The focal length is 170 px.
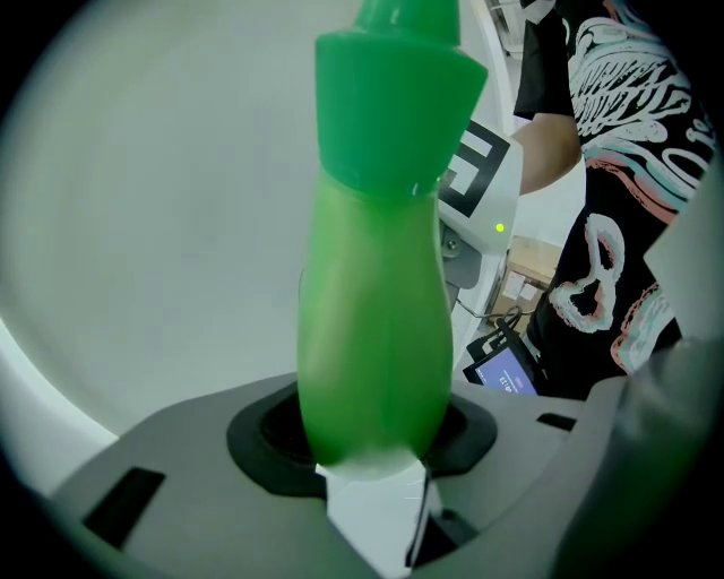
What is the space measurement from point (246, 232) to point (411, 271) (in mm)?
224

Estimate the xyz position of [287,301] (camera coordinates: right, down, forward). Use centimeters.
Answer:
(-12.2, 2.0, 26.6)

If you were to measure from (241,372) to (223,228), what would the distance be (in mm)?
233

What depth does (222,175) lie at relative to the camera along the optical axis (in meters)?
0.142

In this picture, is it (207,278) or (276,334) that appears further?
(276,334)

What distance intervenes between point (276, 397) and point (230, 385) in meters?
0.277

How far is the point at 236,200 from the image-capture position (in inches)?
6.53

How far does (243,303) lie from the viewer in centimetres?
21.6

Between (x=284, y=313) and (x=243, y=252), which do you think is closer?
(x=243, y=252)

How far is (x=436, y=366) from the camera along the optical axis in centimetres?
5.5

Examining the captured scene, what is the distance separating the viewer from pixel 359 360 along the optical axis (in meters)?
0.052

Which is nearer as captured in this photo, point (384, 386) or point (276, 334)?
point (384, 386)

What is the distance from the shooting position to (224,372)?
0.717ft

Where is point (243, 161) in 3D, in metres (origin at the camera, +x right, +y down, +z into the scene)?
(-0.142, -0.154, 0.151)

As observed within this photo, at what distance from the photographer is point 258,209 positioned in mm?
188

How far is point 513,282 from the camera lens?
92.1 centimetres

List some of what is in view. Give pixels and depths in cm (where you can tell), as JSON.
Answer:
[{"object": "bright green plastic cleaner bottle", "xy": [372, 304], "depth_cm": 5.1}, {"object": "flared green cap", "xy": [396, 91]}]

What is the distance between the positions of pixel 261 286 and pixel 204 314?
90mm
